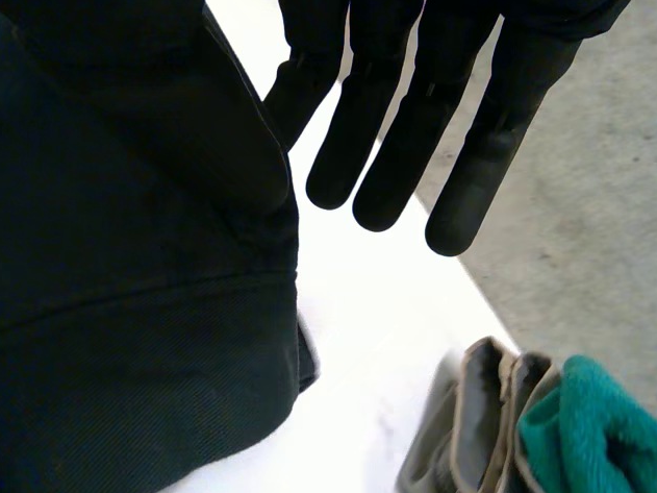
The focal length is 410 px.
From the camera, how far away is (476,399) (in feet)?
1.06

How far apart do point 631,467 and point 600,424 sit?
0.02 m

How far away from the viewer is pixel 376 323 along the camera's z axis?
1.254 ft

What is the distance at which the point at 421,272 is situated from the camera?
0.52 metres

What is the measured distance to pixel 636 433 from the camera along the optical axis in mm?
214

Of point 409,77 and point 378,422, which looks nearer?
point 378,422

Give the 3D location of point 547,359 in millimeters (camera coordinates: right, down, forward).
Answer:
(175, 90, 328)

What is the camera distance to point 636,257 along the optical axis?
21.17 inches

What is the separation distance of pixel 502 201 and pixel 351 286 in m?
0.34

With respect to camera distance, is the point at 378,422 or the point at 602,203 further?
the point at 602,203

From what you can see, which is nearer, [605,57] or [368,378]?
[368,378]

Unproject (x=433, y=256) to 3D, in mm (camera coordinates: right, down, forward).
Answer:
(148, 15, 581)

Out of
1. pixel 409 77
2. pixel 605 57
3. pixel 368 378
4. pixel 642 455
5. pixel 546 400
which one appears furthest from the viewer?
pixel 409 77

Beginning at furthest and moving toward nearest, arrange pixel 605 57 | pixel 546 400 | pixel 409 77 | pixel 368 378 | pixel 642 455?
pixel 409 77 → pixel 605 57 → pixel 368 378 → pixel 546 400 → pixel 642 455

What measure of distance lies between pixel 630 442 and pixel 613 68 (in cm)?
48.3

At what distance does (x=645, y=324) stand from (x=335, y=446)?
501 millimetres

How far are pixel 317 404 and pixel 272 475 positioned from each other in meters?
0.06

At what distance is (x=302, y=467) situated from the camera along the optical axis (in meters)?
0.25

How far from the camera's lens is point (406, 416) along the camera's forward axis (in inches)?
13.41

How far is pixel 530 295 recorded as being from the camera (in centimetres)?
61.4

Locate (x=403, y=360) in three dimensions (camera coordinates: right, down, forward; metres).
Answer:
(0.070, 0.106, 0.383)

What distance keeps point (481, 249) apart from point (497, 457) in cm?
41.0

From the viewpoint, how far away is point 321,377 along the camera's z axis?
0.30 metres
